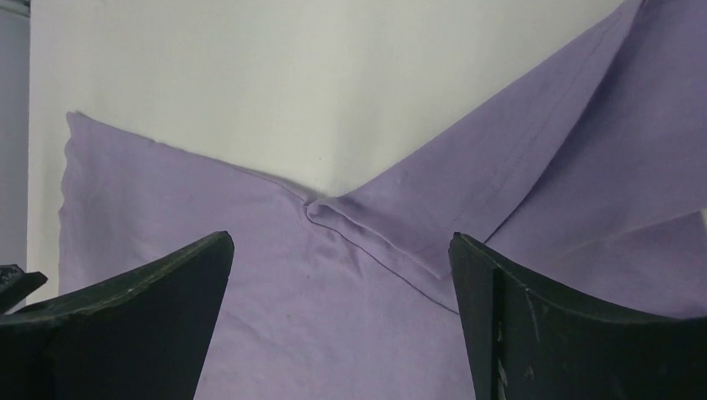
Question: What's the distance from my viewpoint to the point at column 270, row 18? Give it in centimeters. Use a full sentence.
Answer: The point at column 270, row 18 sits 26.8 cm from the camera.

Question: what is distance of the point at column 547, row 115 to the camera
Give it in centimeters. Use a full sentence.
Answer: Seen from the camera, the point at column 547, row 115 lies at a depth of 17.4 cm.

Question: distance camera the point at column 684, row 40
Give it in centimeters. Use a full sentence.
Answer: From where the picture was taken, the point at column 684, row 40 is about 14.8 cm away.

Question: Of the point at column 59, row 329 and the point at column 607, row 257, which sits deeper in the scene? Use a full sentence.
Answer: Of the point at column 59, row 329 and the point at column 607, row 257, the camera is farther from the point at column 607, row 257.

Question: If I'm looking through this camera, how far away is the point at column 130, row 159? Give it in centimeters. Use a full sentence.
Answer: Relative to the camera, the point at column 130, row 159 sits at a depth of 38.3 cm.

Question: Looking at this photo, what's the depth of the point at column 264, row 245? Give it in centimeters. Use a full sentence.
Answer: The point at column 264, row 245 sits 27.9 cm from the camera.

Question: how far the point at column 547, row 115 from the point at column 59, row 329
Give it in centimeters. Use a full sentence.
Answer: Between the point at column 547, row 115 and the point at column 59, row 329, the distance is 19.5 cm.

